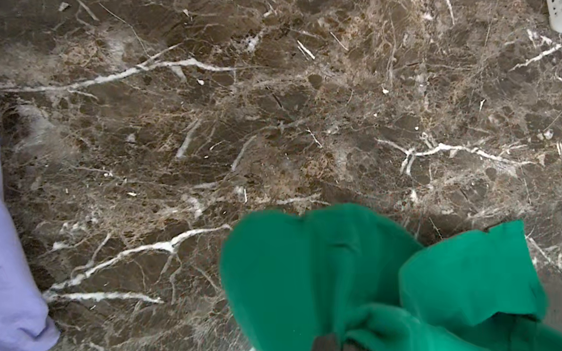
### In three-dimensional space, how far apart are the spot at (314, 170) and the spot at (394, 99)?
127 millimeters

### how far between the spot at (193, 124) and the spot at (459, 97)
317 millimeters

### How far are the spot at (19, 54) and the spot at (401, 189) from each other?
394 millimeters

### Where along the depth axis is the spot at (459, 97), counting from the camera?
413 millimeters

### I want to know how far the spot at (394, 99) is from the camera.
402 millimeters

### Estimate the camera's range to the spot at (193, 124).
373 millimeters

